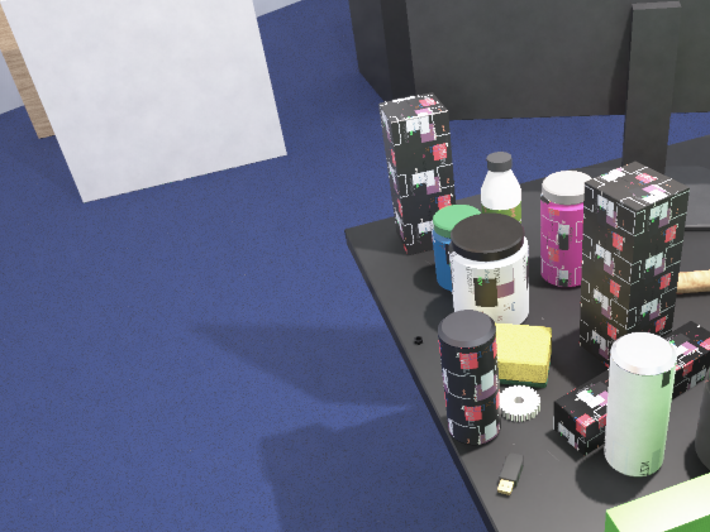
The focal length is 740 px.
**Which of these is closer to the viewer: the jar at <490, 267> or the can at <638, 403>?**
The can.

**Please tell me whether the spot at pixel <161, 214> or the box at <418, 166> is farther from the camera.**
The spot at pixel <161, 214>.

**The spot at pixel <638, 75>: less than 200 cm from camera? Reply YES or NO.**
YES.

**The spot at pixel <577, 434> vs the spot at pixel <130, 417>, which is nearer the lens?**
The spot at pixel <577, 434>.

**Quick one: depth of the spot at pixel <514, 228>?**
81.6 cm.

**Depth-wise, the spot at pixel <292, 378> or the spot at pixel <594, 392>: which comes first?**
The spot at pixel <594, 392>.

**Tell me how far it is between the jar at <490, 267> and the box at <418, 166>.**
20.7 cm.

